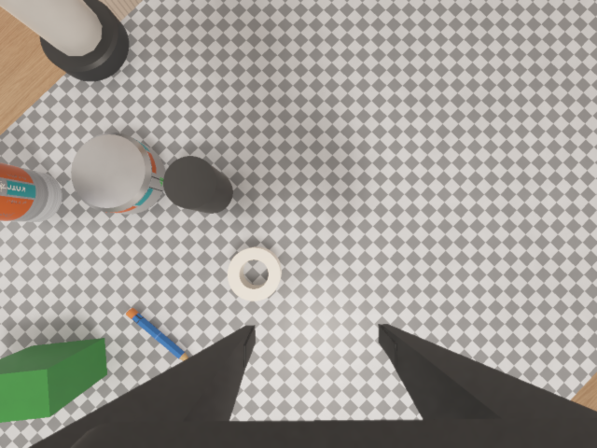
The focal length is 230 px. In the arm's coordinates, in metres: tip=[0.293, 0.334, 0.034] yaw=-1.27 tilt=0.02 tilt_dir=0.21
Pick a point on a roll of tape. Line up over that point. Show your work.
Roll of tape: at (241, 281)
Where the gripper would land: (308, 286)
Offset right in the picture ≈ -0.074 m
Offset up in the picture ≈ 0.010 m
Picture right, in the arm's axes = (cos(yaw), sin(yaw)) = (cos(-1.27), sin(-1.27)) = (0.296, -0.955)
Picture up, in the arm's axes = (-sin(yaw), cos(yaw)) = (0.955, 0.296)
Move = offset right × picture right + offset up × picture up = -0.074 × (0.296, -0.955) + 0.010 × (0.955, 0.296) = (-0.012, 0.074) m
New position = tip + move = (0.293, 0.334) + (-0.012, 0.074) = (0.281, 0.408) m
Length of the move = √((-0.012)² + 0.074²) = 0.075 m
Lined up before moving (within 0.02 m)? 0.075 ≥ 0.02, so no
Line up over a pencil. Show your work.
Pencil: at (157, 334)
Where the gripper would land: (308, 286)
Offset right in the picture ≈ -0.172 m
Offset up in the picture ≈ -0.050 m
Picture right, in the arm's axes = (cos(yaw), sin(yaw)) = (cos(-1.27), sin(-1.27)) = (0.296, -0.955)
Picture up, in the arm's axes = (-sin(yaw), cos(yaw)) = (0.955, 0.296)
Move = offset right × picture right + offset up × picture up = -0.172 × (0.296, -0.955) + (-0.050) × (0.955, 0.296) = (-0.099, 0.149) m
New position = tip + move = (0.293, 0.334) + (-0.099, 0.149) = (0.194, 0.483) m
Length of the move = √((-0.099)² + 0.149²) = 0.179 m
Lined up before moving (within 0.02 m)? 0.179 ≥ 0.02, so no
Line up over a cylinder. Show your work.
Cylinder: at (197, 186)
Where the gripper would land: (308, 286)
Offset right in the picture ≈ -0.106 m
Offset up in the picture ≈ 0.107 m
Picture right, in the arm's axes = (cos(yaw), sin(yaw)) = (cos(-1.27), sin(-1.27)) = (0.296, -0.955)
Picture up, in the arm's axes = (-sin(yaw), cos(yaw)) = (0.955, 0.296)
Move = offset right × picture right + offset up × picture up = -0.106 × (0.296, -0.955) + 0.107 × (0.955, 0.296) = (0.071, 0.133) m
New position = tip + move = (0.293, 0.334) + (0.071, 0.133) = (0.364, 0.467) m
Length of the move = √(0.071² + 0.133²) = 0.151 m
Lined up before moving (within 0.02 m)? 0.151 ≥ 0.02, so no
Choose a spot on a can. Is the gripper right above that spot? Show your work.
Can: at (118, 174)
Where the gripper would land: (308, 286)
Offset right in the picture ≈ -0.197 m
Offset up in the picture ≈ 0.125 m
Picture right, in the arm's axes = (cos(yaw), sin(yaw)) = (cos(-1.27), sin(-1.27)) = (0.296, -0.955)
Picture up, in the arm's axes = (-sin(yaw), cos(yaw)) = (0.955, 0.296)
Move = offset right × picture right + offset up × picture up = -0.197 × (0.296, -0.955) + 0.125 × (0.955, 0.296) = (0.061, 0.225) m
New position = tip + move = (0.293, 0.334) + (0.061, 0.225) = (0.354, 0.559) m
Length of the move = √(0.061² + 0.225²) = 0.233 m
Lined up (within 0.02 m)? 0.233 ≥ 0.02, so no
